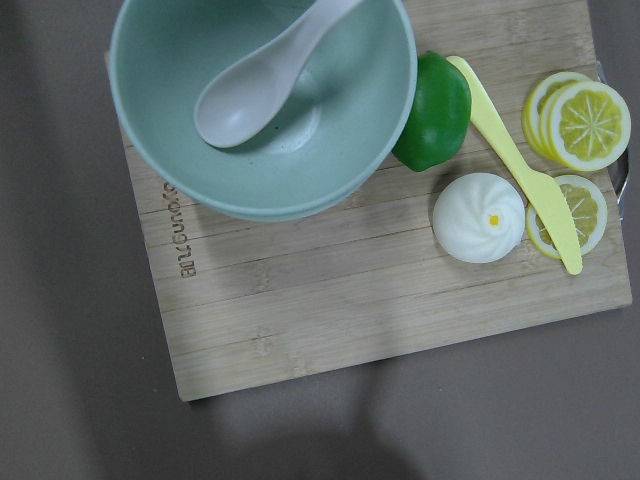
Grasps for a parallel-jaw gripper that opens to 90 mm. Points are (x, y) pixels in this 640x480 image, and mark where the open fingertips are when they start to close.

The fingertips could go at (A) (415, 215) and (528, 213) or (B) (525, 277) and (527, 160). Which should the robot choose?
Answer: A

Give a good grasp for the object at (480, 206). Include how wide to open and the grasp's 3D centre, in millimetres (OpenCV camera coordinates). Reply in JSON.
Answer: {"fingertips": [[469, 277], [474, 158]], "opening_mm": 80, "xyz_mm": [103, -14, 314]}

